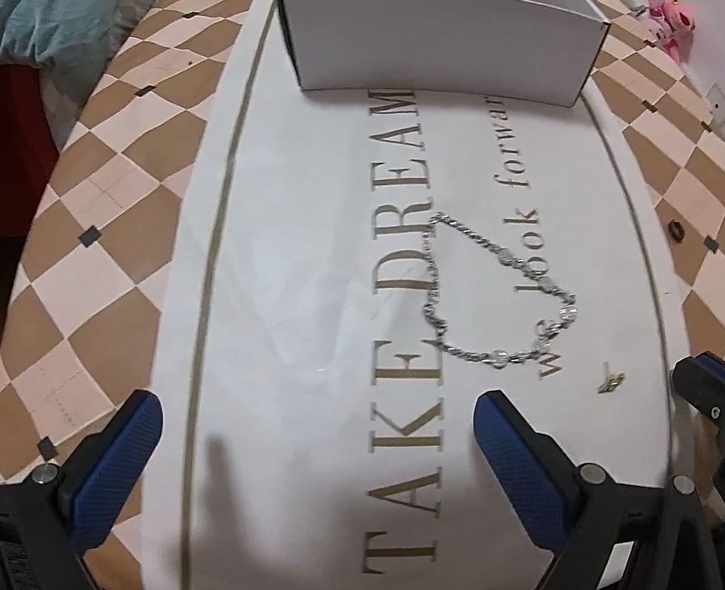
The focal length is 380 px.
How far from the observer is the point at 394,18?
155mm

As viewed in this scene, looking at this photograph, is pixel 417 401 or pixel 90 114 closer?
pixel 417 401

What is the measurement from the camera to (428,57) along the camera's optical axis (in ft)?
0.590

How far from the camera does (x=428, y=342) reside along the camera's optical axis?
0.503 feet

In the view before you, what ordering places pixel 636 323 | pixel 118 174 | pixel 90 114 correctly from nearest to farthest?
1. pixel 636 323
2. pixel 118 174
3. pixel 90 114

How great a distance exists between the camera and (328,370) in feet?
0.492

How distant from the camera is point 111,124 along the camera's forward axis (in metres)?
0.204

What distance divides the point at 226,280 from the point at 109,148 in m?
0.141

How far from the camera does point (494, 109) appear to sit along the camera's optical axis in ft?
0.654

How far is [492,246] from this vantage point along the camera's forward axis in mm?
168

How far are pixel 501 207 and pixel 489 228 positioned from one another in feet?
0.050

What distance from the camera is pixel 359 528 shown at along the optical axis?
12.8 cm

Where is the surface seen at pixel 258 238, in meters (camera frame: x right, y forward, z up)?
(-0.048, 0.171, 0.026)

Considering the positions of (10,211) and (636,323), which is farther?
(10,211)

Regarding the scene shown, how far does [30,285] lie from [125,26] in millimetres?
367

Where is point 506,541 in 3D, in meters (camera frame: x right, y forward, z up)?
(0.062, 0.124, -0.100)

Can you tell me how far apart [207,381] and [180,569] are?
89 millimetres

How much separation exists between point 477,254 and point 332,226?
0.068m

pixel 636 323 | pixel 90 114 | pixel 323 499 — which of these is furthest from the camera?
pixel 90 114

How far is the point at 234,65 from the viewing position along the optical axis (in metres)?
0.218

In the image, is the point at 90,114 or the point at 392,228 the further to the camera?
the point at 90,114

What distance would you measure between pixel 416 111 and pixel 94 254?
0.198 metres

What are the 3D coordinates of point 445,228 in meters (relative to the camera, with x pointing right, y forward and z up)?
(0.039, 0.171, 0.030)
